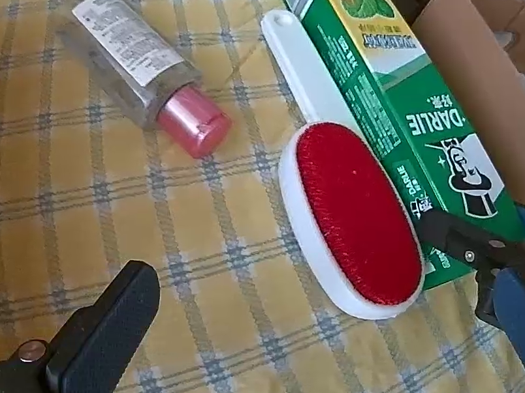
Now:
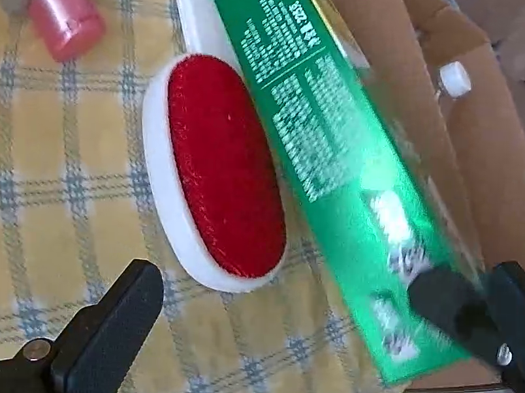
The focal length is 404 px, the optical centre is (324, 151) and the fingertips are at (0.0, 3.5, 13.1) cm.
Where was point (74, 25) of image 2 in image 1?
[204, 127]
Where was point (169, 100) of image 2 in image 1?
[300, 168]
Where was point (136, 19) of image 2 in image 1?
[253, 105]
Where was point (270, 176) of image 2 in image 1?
[398, 213]
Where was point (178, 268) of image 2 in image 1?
[333, 306]
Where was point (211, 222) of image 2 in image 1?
[354, 263]
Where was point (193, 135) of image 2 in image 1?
[326, 194]
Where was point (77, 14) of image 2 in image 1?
[204, 118]
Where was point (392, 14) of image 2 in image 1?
[474, 32]
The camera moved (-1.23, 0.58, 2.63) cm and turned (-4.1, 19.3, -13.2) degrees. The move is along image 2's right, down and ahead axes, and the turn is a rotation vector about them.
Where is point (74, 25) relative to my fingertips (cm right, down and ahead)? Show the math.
Same point in image 1: (204, 127)
Lens distortion: too large to triangulate
Depth by eye ≈ 12.9 cm
Right of the camera ≈ -9.7 cm
Down from the camera ≈ -4.9 cm
Offset = (right, down, depth) - fingertips = (-9.7, -4.9, 12.9) - (0.0, 3.5, 13.1) = (-9.7, -8.4, -0.2) cm
Between the fingers? no
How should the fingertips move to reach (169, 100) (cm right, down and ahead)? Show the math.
Same point in image 1: (300, 168)
Lens distortion: too large to triangulate
Depth by eye ≈ 15.4 cm
Right of the camera ≈ -6.3 cm
Down from the camera ≈ -2.1 cm
Offset = (right, down, depth) - fingertips = (-6.3, -2.1, 15.4) - (0.0, 3.5, 13.1) = (-6.3, -5.6, 2.3) cm
Between the fingers? no
